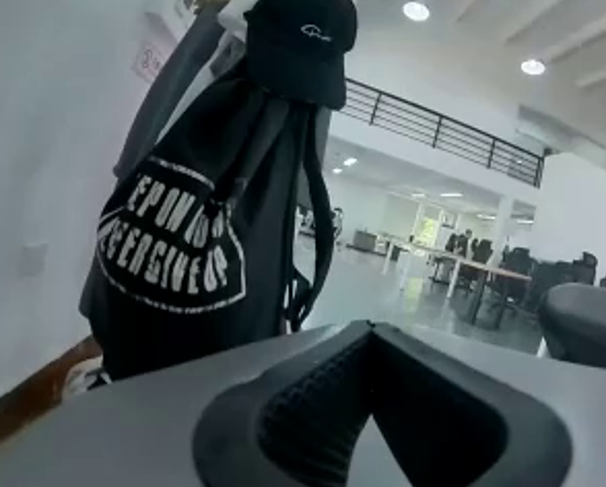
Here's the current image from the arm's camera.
### Checking: how far is the bag at pixel [190, 246] from my camera right now in inches? Reply in plain English.
About 11.6 inches.

### Depth reading at the cap at pixel [304, 38] in inches? Reply in plain English.
About 14.6 inches from the camera.

### What depth would a depth sensor at the camera report for pixel [359, 106] in inches? Reply in plain English.
225.0 inches, roughly.

### As seen in the photo, which lies farther from the camera: pixel [102, 151] or pixel [442, 230]? Reply in plain English.
Pixel [442, 230], it's more distant.

### Relative to the camera, is pixel [273, 91] nearer than pixel [516, 38]?
yes

### So how far is the bag at pixel [190, 246] from the cap at pixel [304, 38] in inches? Reply in plain English.
They're about 12.2 inches apart.

